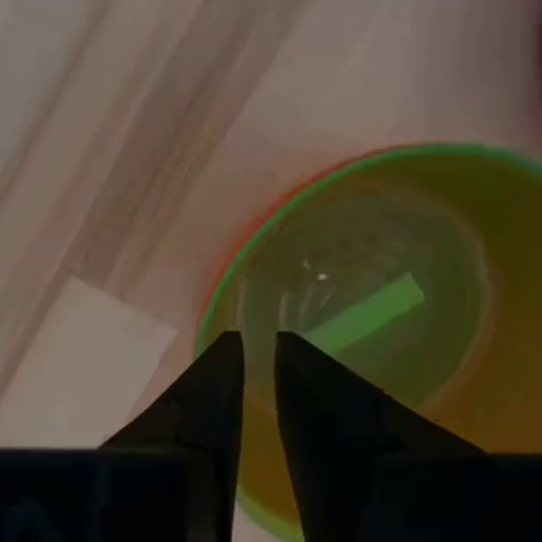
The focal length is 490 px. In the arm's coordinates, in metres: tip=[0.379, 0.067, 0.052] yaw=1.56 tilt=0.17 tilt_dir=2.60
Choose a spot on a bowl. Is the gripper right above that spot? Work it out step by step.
Bowl: pixel (437, 261)
Spot straight below the gripper: (238, 299)
Error right in the image ≈ 0.068 m
Error up in the image ≈ 0.012 m
Image right, in the arm's axes = (cos(yaw), sin(yaw)) = (cos(1.56), sin(1.56)) = (0.011, 1.000)
Image up, in the arm's axes = (-sin(yaw), cos(yaw)) = (-1.000, 0.011)
Move = error right * image right + error up * image up = 0.068 * (0.011, 1.000) + 0.012 * (-1.000, 0.011) = (-0.011, 0.068) m
Goal = tip + move = (0.379, 0.067) + (-0.011, 0.068) = (0.368, 0.135) m
Distance to move = sqrt((-0.011)^2 + 0.068^2) = 0.069 m
Lined up (within 0.02 m)? 0.069 >= 0.02, so no
